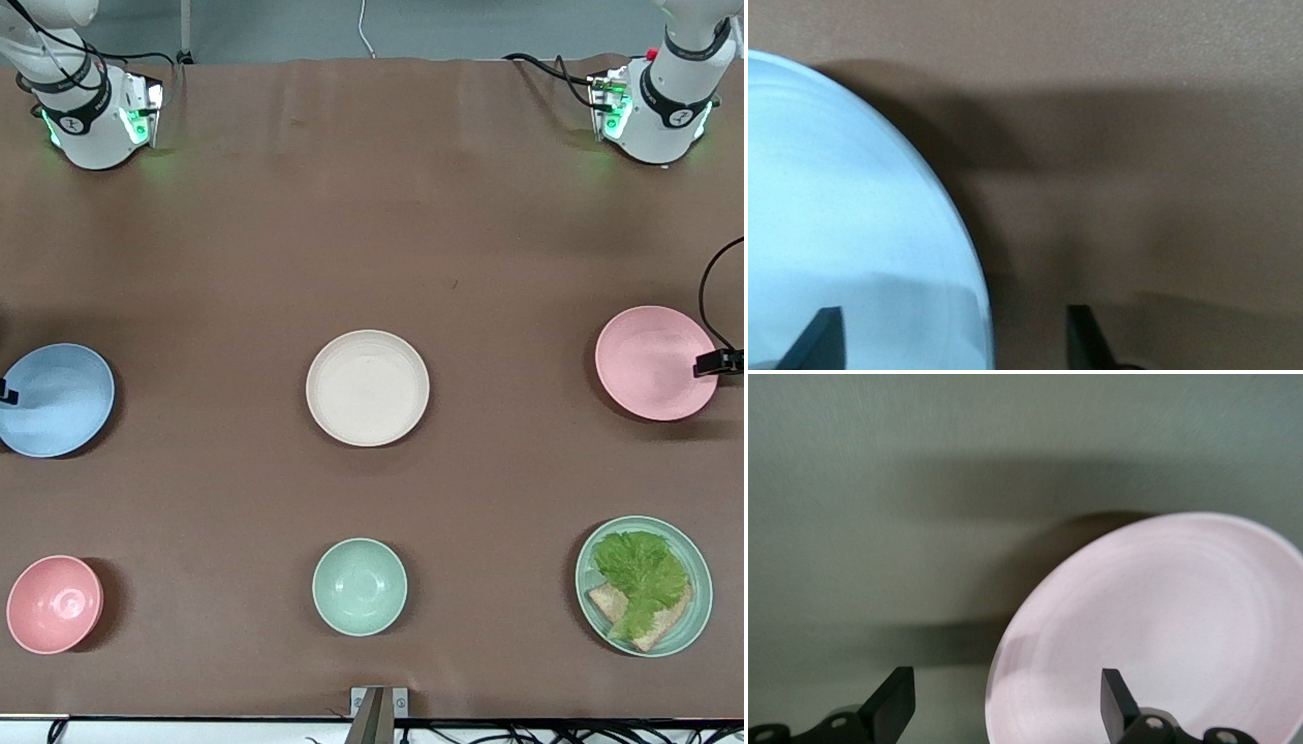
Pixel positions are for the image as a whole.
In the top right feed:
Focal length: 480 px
The side of the gripper that the blue plate at (762, 222) is on is the left.
